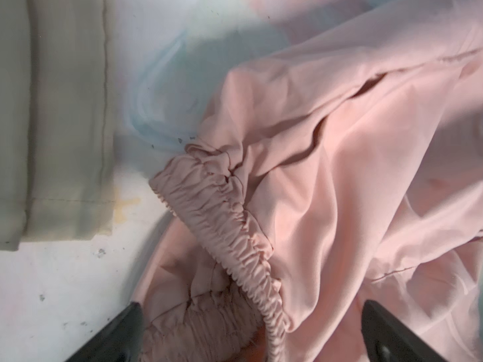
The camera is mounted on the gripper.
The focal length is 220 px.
Where's the beige shorts at pixel (21, 103) relative to you, gripper frame, all three ways? (Unit: metres) Just the number. Count right and up and forward as positive.
Answer: [-0.120, 0.070, 0.062]
How far off are the gripper fingertips from the gathered waistband at pixel (238, 241)? (Unit: metres) Just the number.
Answer: 0.033
